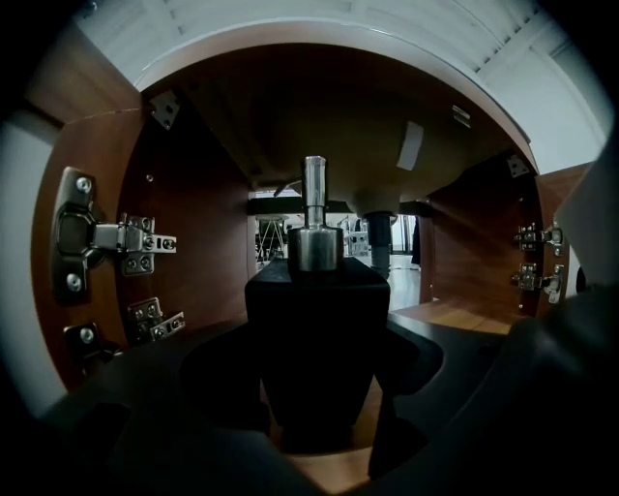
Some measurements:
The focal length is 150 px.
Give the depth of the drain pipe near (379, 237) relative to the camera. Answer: 0.225 meters.
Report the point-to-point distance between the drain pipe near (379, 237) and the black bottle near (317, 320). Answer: 0.188 meters.
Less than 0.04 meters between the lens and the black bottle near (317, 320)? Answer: No.
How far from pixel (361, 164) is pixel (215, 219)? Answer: 0.236 meters.
